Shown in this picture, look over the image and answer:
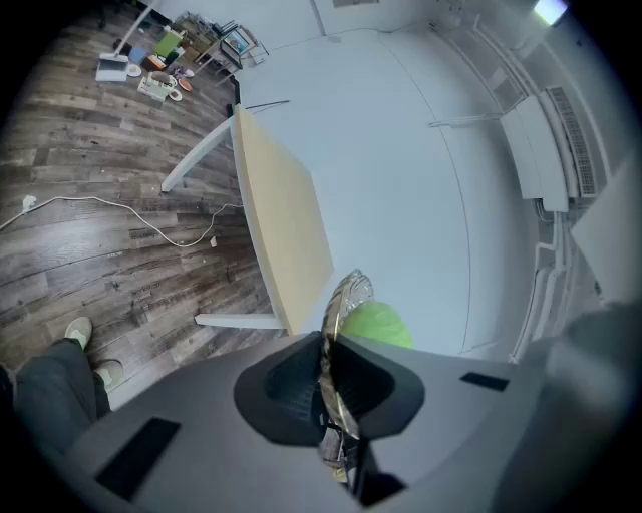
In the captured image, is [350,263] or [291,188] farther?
[350,263]

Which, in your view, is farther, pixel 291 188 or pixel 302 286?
pixel 291 188

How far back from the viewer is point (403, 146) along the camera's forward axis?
109.9cm

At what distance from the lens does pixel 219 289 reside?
40.43 inches

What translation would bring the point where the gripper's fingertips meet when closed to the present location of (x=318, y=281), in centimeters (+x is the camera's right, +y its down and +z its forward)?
(-2.8, 10.4, 85.4)

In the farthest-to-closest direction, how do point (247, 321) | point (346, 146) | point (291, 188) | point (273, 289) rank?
point (346, 146)
point (291, 188)
point (247, 321)
point (273, 289)

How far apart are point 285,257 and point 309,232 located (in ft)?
1.294

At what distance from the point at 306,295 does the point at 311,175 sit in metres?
1.143

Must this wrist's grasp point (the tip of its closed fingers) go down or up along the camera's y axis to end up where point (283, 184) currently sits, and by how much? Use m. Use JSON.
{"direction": "up", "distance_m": 0.439}

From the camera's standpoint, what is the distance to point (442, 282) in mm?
1263

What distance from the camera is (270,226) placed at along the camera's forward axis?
0.571 m

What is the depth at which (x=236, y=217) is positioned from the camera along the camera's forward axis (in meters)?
1.329

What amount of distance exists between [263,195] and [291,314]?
48.5cm

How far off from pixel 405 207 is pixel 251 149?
1.259 metres

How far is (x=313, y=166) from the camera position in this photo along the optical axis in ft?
4.344

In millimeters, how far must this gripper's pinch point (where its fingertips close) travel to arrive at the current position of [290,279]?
546

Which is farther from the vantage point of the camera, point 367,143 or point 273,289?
point 367,143

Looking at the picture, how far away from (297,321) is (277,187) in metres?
0.622

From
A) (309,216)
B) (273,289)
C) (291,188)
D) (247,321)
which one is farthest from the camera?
(309,216)

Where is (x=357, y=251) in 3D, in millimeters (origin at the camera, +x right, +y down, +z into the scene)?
(340, -45, 1404)

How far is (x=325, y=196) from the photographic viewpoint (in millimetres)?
1362

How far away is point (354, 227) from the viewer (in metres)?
1.364

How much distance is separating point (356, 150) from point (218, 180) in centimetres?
130.4

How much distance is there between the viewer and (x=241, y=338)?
109.4 cm

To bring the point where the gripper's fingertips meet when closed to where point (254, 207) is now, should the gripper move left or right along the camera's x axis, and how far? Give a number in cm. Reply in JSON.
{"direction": "left", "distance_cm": 24.6}

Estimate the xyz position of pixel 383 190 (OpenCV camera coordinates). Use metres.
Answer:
(0.554, -0.590, 1.234)

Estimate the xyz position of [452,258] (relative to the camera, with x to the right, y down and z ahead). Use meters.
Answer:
(1.267, 0.012, 1.195)
